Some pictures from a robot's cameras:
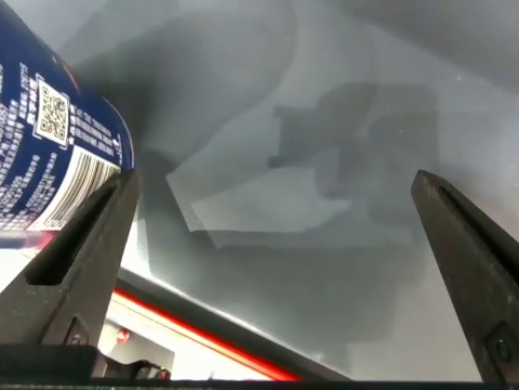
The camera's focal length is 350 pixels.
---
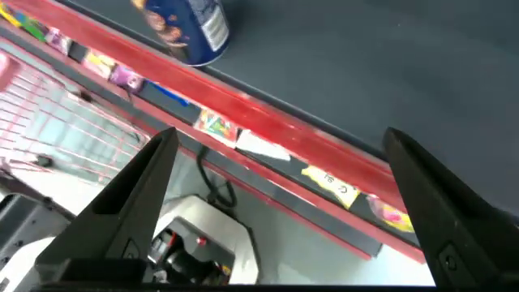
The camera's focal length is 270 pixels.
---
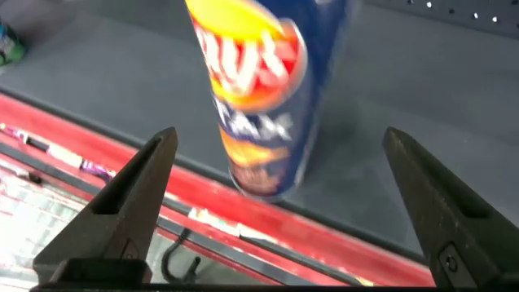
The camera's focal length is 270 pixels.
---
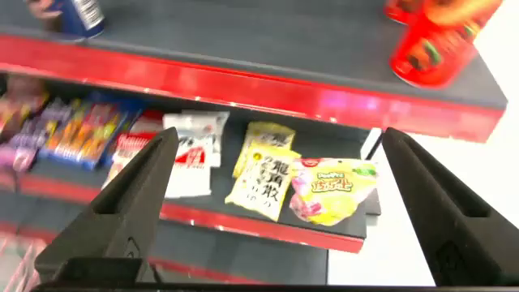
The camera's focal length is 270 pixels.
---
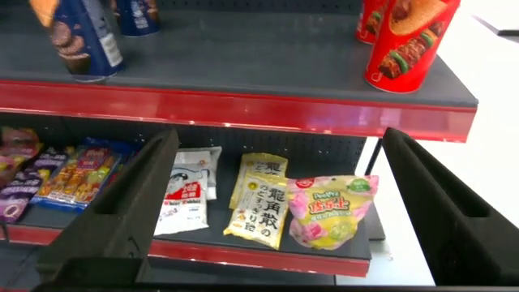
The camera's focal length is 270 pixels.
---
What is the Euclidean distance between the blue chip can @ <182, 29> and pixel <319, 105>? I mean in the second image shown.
about 13.0 centimetres
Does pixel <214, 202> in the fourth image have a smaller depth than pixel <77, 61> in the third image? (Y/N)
N
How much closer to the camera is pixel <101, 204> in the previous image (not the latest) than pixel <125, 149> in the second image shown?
119.4 centimetres
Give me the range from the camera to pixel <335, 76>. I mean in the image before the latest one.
about 28.2 centimetres
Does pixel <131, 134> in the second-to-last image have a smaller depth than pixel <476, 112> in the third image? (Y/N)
N
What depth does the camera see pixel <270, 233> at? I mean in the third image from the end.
about 23.3 centimetres
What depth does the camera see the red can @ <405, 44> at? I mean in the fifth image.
about 27.2 centimetres
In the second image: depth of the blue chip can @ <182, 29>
about 21.5 centimetres
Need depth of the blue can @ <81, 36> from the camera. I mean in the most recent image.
about 28.2 centimetres
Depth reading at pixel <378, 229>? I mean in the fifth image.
about 120.3 centimetres
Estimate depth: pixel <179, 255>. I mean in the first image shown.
about 14.5 centimetres
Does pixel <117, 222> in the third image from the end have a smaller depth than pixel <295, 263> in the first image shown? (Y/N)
Y
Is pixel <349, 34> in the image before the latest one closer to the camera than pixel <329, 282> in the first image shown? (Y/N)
N
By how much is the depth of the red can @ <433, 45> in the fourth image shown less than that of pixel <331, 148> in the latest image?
51.1 centimetres
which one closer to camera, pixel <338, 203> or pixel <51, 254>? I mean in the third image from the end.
pixel <51, 254>
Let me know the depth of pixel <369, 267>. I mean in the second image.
about 93.8 centimetres
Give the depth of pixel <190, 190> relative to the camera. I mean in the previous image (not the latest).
about 64.7 centimetres
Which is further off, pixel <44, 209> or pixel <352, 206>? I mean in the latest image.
pixel <44, 209>
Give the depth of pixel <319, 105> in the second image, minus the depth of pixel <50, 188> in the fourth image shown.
-44.5 centimetres
